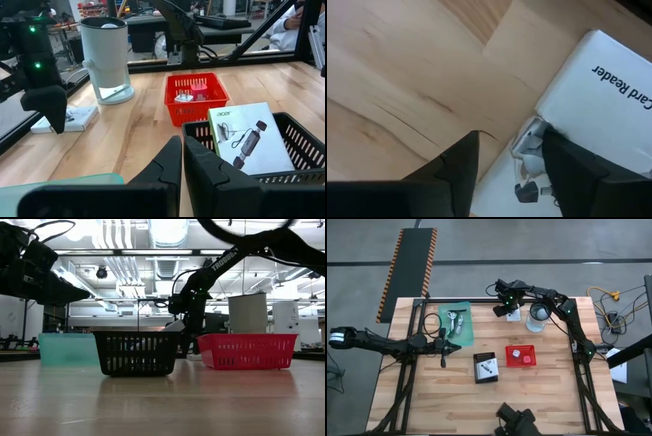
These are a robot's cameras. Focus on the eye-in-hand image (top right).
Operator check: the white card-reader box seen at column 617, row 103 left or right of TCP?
Right.
